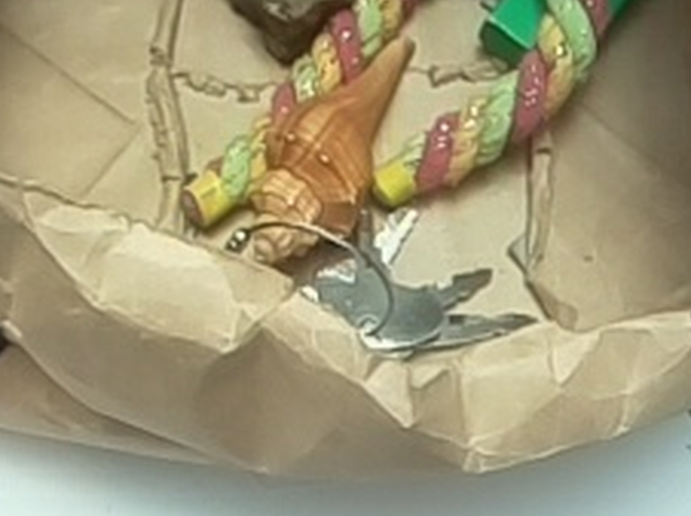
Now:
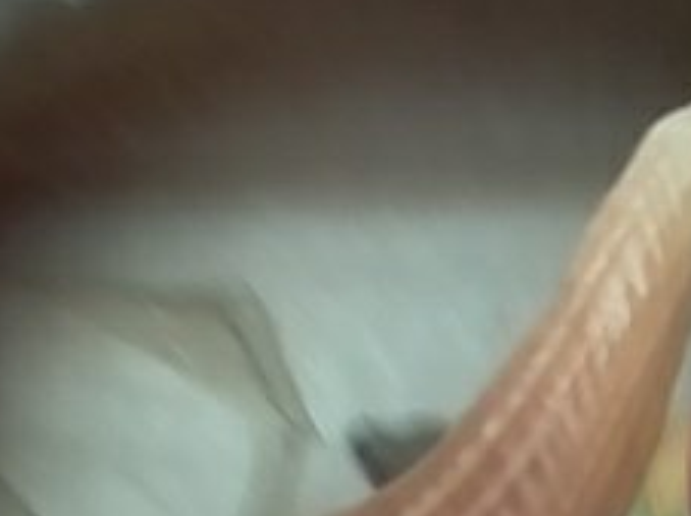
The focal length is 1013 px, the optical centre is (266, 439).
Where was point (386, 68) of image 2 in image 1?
out of view
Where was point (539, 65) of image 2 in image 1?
out of view
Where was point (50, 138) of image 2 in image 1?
out of view
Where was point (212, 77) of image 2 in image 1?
out of view
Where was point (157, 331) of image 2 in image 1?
out of view
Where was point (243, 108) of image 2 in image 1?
out of view
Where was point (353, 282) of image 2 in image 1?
out of view
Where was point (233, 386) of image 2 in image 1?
out of view
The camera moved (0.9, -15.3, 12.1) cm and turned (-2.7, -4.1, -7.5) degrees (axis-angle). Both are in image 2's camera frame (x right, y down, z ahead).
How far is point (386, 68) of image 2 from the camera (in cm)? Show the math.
Match in image 1: out of view, so can't triangulate
Depth by eye: about 16.4 cm
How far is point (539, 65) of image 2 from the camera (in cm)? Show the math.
Match in image 1: out of view, so can't triangulate
Depth by eye: about 16.3 cm
